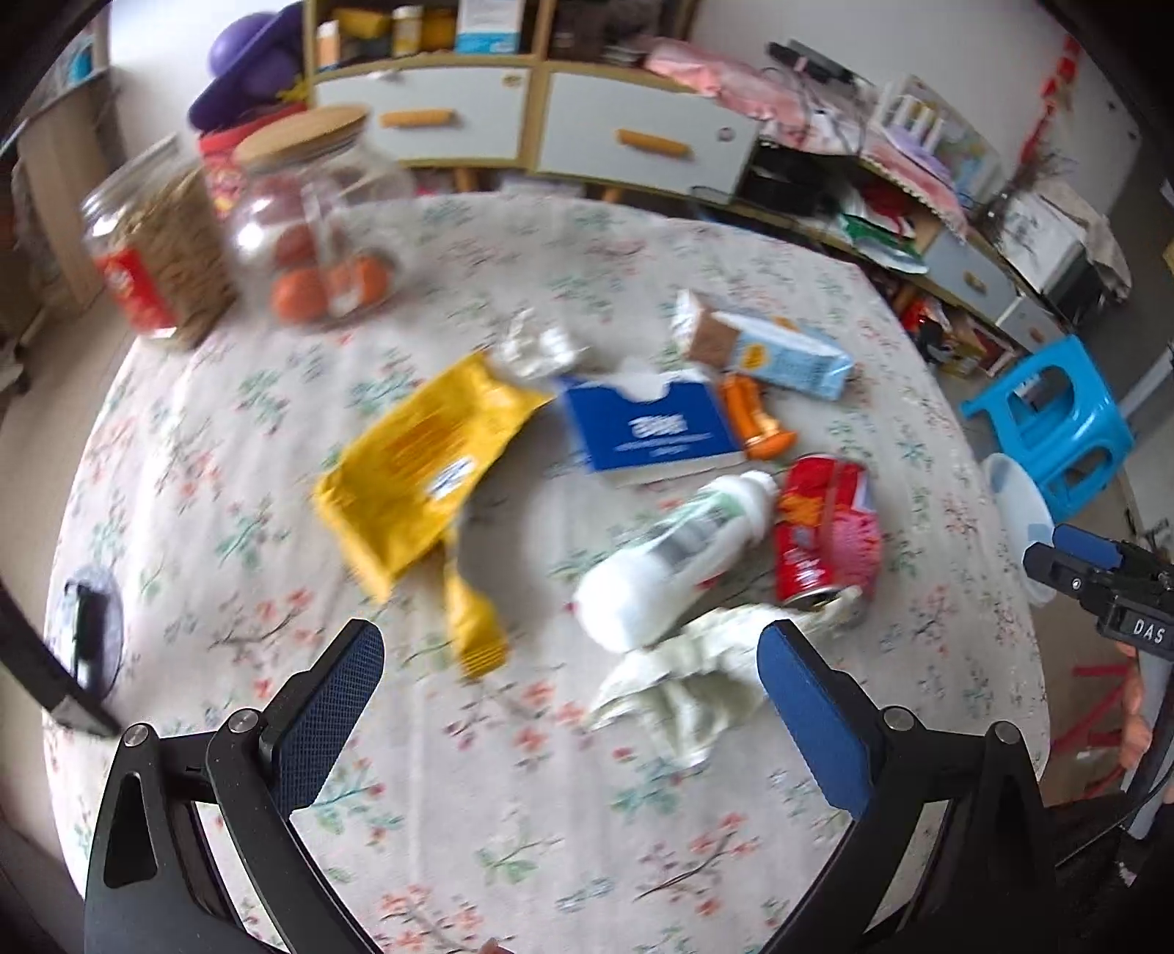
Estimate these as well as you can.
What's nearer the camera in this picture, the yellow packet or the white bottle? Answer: the white bottle
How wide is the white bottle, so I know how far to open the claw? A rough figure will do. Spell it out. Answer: three centimetres
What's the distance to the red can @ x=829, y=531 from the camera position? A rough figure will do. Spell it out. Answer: twenty centimetres
